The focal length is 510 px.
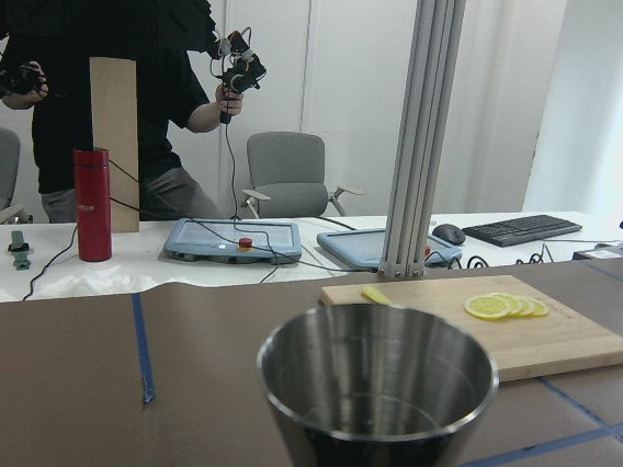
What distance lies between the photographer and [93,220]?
1.020 metres

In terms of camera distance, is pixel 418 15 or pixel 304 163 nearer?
pixel 418 15

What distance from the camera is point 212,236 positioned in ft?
3.830

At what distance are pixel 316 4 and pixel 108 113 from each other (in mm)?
1700

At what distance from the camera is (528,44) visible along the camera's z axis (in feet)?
8.014

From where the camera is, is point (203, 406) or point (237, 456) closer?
point (237, 456)

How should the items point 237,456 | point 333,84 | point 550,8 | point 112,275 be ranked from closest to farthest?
point 237,456 < point 112,275 < point 550,8 < point 333,84

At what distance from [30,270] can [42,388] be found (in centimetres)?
59.0

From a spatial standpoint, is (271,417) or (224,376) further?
(224,376)

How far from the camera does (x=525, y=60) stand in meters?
2.462

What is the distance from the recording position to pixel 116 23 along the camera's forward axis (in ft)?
3.629

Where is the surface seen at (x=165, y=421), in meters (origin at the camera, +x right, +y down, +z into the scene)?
(-0.126, 0.162, 0.437)

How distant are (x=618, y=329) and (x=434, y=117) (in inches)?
15.25

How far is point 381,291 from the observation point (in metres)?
0.702

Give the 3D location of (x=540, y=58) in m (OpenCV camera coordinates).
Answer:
(1.078, -0.825, 2.397)

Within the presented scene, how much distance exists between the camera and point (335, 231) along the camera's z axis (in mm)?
1333

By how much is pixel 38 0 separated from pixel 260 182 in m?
1.449

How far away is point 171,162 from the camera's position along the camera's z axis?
5.366ft

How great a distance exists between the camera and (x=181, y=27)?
45.30 inches

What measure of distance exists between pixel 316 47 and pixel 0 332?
91.68 inches

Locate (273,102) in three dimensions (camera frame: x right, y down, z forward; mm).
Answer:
(-191, -664, 2604)

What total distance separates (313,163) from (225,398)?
2.167m

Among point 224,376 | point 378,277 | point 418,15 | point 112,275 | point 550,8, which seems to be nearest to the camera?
point 224,376
